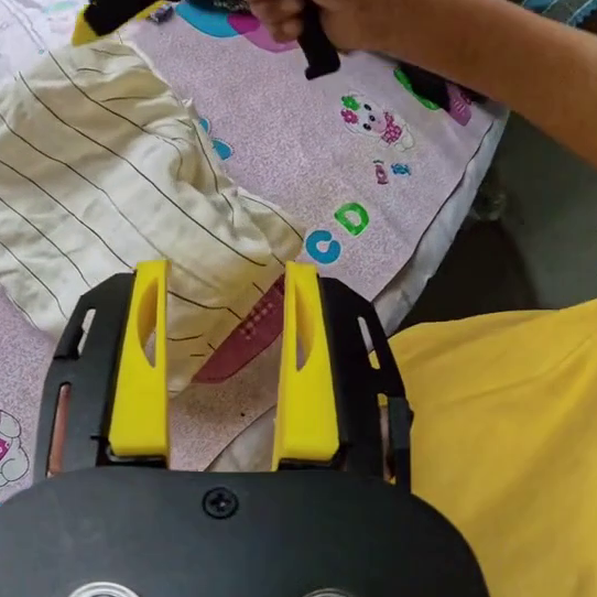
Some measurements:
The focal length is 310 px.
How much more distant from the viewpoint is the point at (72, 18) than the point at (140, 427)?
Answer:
about 175 mm
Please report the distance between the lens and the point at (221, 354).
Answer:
about 274 mm
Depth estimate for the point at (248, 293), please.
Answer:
about 230 mm
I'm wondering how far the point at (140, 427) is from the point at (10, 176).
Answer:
about 246 mm
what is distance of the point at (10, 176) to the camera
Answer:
about 158 mm
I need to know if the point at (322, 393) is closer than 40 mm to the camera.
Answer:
no
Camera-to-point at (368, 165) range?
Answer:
about 400 mm
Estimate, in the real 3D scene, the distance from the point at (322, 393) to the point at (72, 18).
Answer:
about 541 mm
